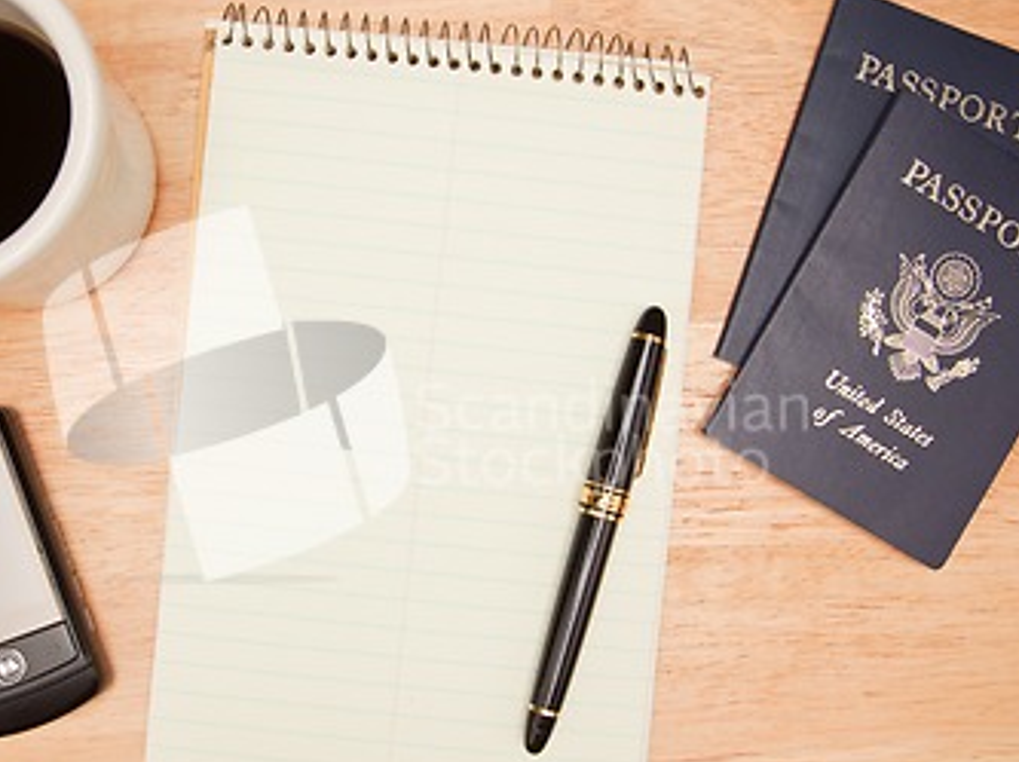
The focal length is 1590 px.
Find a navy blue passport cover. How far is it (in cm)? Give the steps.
Location: (919, 332)
Edges: (827, 503), (1017, 160)
Size in the image = √((1017 − 827)² + (503 − 160)²) = 392 px
True size ≈ 12.5 cm
Depth = focal length × true size ÷ size in the image = 1590 × 12.5 ÷ 392 = 50.7 cm
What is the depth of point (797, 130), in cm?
50.6
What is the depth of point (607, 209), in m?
0.50
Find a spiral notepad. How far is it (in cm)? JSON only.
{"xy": [417, 399], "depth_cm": 50.0}
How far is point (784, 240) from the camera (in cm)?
50.7
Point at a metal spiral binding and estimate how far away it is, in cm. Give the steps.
Location: (472, 47)
Edges: (227, 22), (693, 71)
Size in the image = √((693 − 227)² + (71 − 22)²) = 469 px
True size ≈ 14.8 cm
Depth = focal length × true size ÷ size in the image = 1590 × 14.8 ÷ 469 = 50.2 cm
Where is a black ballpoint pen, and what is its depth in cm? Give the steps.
Location: (598, 518)
Edges: (530, 751), (659, 310)
Size in the image = √((659 − 530)² + (751 − 310)²) = 459 px
True size ≈ 14.2 cm
Depth = focal length × true size ÷ size in the image = 1590 × 14.2 ÷ 459 = 49.2 cm
